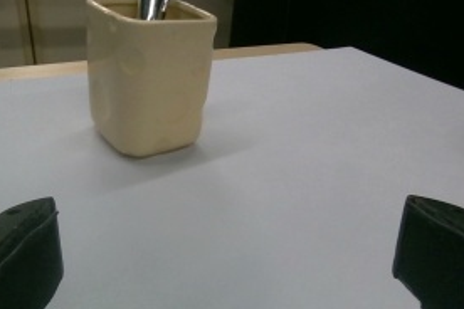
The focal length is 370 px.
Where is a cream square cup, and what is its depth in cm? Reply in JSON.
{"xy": [148, 56], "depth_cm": 24.7}
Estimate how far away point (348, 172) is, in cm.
32.6
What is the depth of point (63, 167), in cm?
28.2
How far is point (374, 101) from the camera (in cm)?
47.5
